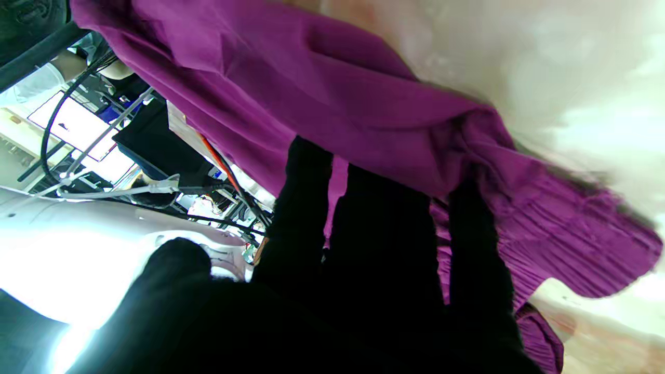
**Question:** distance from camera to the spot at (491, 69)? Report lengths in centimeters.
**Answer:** 9.3 cm

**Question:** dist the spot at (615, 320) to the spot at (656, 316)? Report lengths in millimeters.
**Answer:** 29 mm

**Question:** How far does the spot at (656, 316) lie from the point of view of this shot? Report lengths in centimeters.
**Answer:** 13.6 cm

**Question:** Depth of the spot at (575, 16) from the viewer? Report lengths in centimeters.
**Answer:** 6.9 cm

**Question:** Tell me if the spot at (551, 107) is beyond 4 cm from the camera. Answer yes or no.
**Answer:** yes

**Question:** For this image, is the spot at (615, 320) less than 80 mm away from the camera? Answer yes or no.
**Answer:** no

